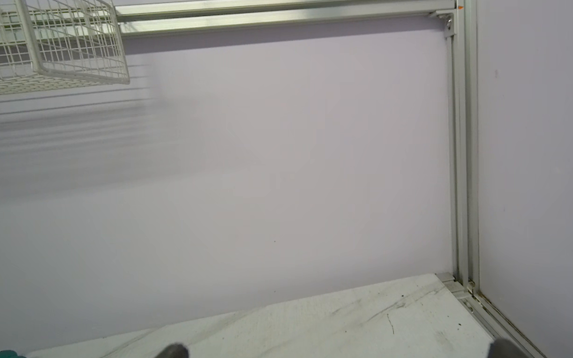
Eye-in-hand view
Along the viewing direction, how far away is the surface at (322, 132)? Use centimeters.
It's roughly 46 cm from the lens.

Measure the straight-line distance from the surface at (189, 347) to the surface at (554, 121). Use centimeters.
Approximately 50 cm.

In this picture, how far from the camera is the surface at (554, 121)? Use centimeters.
Approximately 29 cm.

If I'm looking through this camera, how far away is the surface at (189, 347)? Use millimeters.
About 431 mm from the camera.

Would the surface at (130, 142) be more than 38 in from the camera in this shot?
no

